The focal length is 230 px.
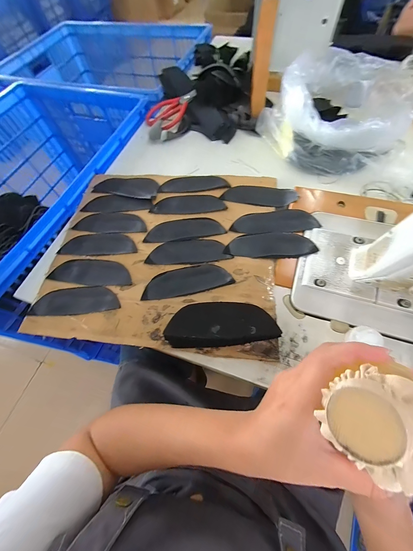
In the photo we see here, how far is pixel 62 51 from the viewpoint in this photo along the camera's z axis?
37.69 inches

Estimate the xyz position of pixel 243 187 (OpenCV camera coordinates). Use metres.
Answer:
(0.075, -0.178, 0.455)

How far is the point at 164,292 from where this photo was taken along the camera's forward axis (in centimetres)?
36.5

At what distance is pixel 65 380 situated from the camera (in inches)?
46.43

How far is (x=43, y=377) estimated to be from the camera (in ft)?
3.58

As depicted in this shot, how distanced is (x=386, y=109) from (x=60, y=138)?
1032 mm

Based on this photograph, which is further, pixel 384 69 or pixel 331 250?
pixel 384 69

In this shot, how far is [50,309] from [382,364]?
430 mm

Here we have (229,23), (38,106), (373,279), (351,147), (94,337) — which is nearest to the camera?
(373,279)

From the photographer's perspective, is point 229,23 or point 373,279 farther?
point 229,23

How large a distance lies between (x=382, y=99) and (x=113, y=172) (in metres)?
0.59

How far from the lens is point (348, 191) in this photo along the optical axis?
43.8cm

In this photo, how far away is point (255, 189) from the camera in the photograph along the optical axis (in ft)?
1.48

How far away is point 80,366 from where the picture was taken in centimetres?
121.9

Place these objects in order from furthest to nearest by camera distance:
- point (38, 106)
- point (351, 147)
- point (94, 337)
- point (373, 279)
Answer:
1. point (38, 106)
2. point (351, 147)
3. point (94, 337)
4. point (373, 279)

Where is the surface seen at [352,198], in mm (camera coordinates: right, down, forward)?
(255, -134, 395)

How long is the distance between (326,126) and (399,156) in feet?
0.54

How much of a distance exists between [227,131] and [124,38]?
41.12 inches

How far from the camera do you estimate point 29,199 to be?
1.860ft

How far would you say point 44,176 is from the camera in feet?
2.79

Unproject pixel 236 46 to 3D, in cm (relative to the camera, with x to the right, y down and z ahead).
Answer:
(9.7, -73.0, 72.2)

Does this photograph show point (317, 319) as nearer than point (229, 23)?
Yes

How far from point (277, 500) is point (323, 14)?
38.80 inches
